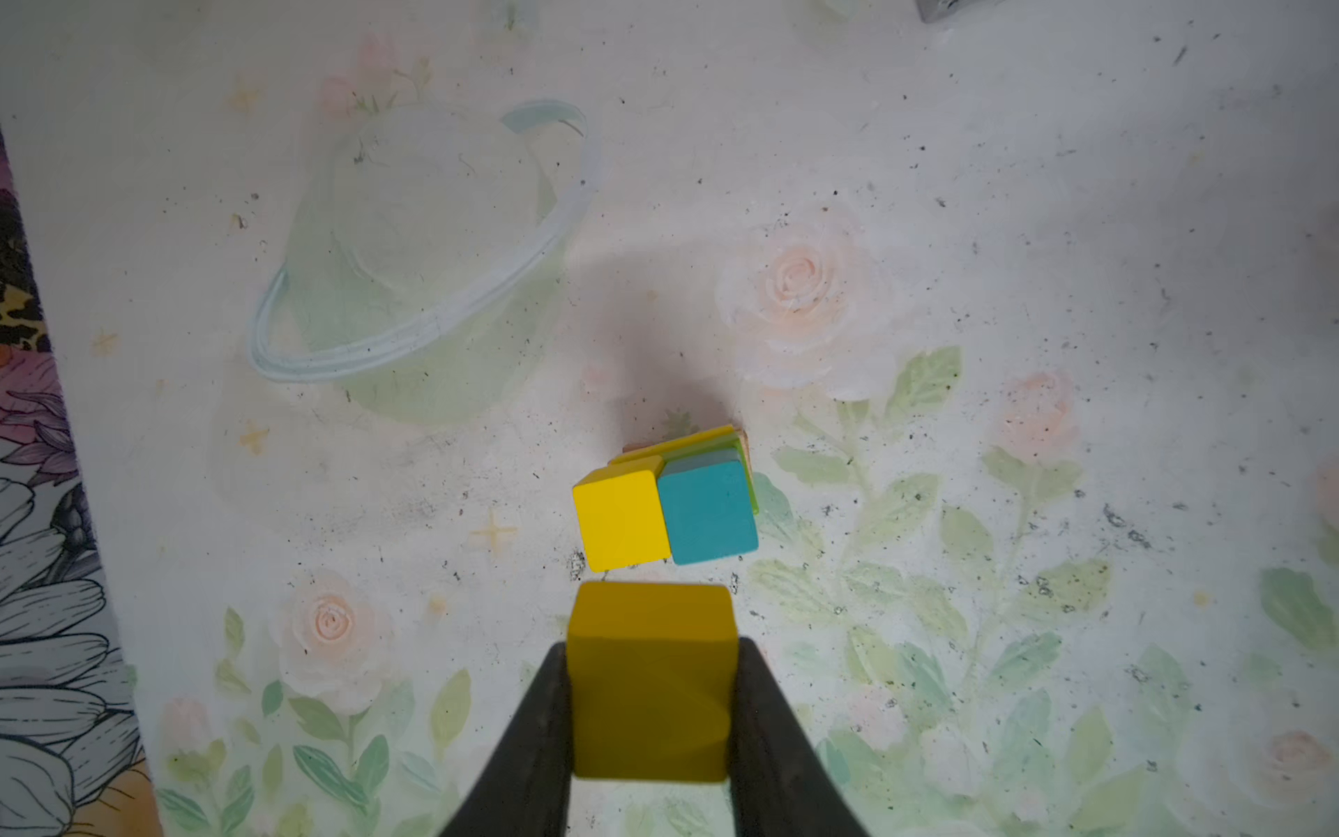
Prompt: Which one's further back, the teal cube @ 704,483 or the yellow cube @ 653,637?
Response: The teal cube

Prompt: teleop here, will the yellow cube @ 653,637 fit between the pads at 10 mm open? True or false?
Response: False

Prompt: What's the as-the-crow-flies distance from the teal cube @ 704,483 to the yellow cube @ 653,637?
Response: 81 mm

